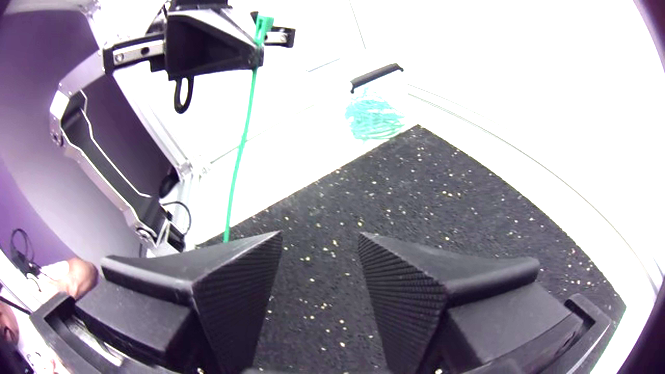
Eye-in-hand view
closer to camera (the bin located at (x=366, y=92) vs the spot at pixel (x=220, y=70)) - The spot at pixel (x=220, y=70).
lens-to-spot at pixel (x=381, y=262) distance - 9 centimetres.
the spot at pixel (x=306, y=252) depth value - 37 centimetres.
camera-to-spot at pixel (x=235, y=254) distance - 8 centimetres.
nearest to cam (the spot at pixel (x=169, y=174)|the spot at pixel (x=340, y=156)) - The spot at pixel (x=340, y=156).
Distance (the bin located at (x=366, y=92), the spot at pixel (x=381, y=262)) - 43 centimetres.
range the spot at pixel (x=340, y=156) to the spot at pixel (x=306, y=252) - 25 centimetres.
